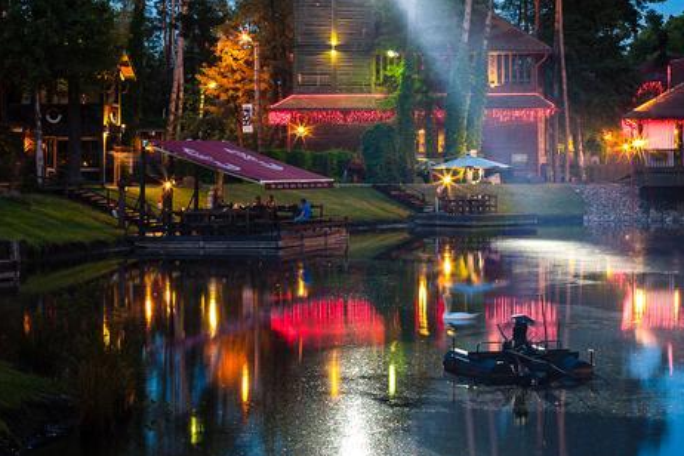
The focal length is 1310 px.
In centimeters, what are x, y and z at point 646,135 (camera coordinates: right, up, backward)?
(1571, 474, -6660)

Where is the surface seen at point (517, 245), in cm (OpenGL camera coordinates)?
(643, -63, -4780)

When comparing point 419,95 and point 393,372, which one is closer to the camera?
point 393,372

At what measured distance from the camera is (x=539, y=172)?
241 ft

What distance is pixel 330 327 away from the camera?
82.5 feet

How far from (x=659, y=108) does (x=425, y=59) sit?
12.1 metres

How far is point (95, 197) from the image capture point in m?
49.3

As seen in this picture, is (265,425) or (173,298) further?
(173,298)

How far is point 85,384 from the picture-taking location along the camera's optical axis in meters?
17.2

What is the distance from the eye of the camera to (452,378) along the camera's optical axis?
63.3ft

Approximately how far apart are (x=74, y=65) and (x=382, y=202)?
16.3m

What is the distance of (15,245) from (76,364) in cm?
1402

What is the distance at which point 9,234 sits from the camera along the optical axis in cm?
3932

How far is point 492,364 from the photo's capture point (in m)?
18.8

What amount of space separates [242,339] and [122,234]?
72.6 feet

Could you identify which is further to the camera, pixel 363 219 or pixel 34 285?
pixel 363 219

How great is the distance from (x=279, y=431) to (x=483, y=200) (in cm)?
4086

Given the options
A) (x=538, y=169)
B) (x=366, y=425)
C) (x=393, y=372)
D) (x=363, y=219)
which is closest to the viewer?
(x=366, y=425)

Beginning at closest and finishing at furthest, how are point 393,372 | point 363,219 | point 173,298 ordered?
point 393,372, point 173,298, point 363,219

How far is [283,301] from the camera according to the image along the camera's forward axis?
29.8 meters

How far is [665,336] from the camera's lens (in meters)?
23.2

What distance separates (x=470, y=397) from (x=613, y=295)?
1306cm

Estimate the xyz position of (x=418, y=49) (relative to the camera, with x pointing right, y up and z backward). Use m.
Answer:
(3.70, 8.66, -63.17)
